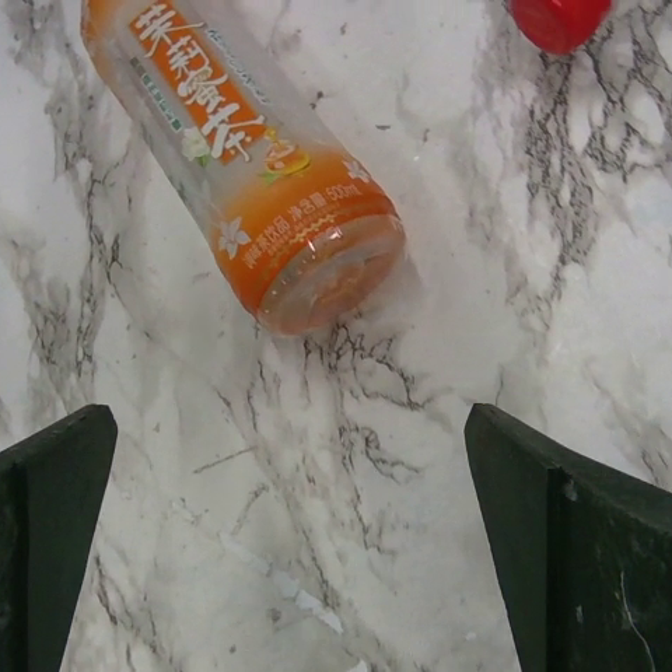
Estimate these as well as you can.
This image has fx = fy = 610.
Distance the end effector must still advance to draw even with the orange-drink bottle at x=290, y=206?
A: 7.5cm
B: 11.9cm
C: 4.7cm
A
